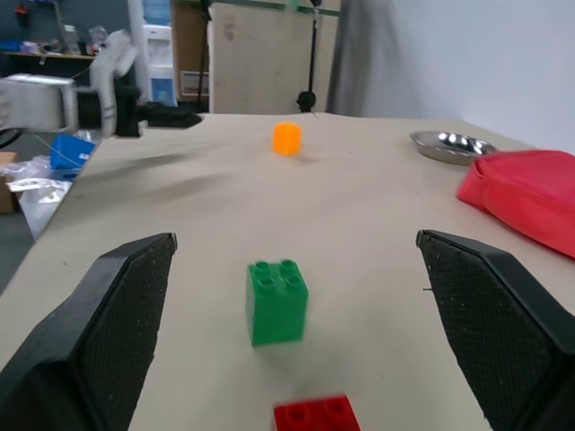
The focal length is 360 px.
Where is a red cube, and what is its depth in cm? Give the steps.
Pixel: (317, 417)
Edges: (273, 412), (354, 412)
Size in the image = 354 - 273 = 81 px
Actual size ~ 3.3 cm
Distance = focal length * actual size / size in the image = 360 * 3.3 / 81 = 14.7 cm
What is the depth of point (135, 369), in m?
0.073
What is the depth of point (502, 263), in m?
0.073
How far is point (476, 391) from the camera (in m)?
0.075
